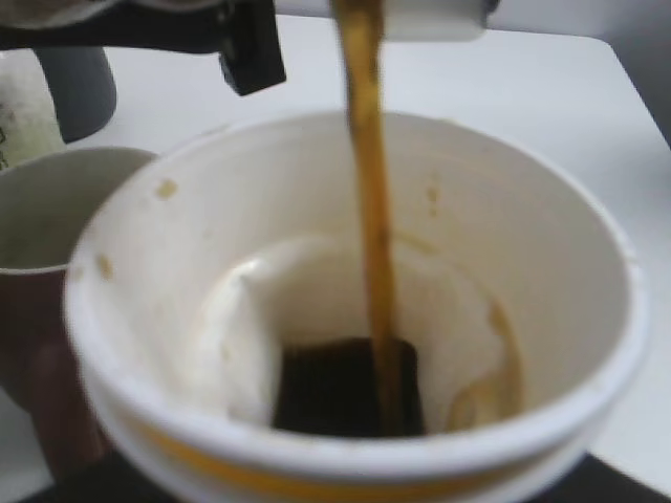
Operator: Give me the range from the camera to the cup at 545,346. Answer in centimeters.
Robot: 7.8 cm
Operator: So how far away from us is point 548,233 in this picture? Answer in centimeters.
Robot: 8.0 cm
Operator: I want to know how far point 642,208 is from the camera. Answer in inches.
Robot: 12.5 in
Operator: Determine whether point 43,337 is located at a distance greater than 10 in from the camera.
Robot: no
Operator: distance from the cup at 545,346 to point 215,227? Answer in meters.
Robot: 0.055 m
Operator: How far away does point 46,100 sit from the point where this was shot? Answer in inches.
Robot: 10.2 in
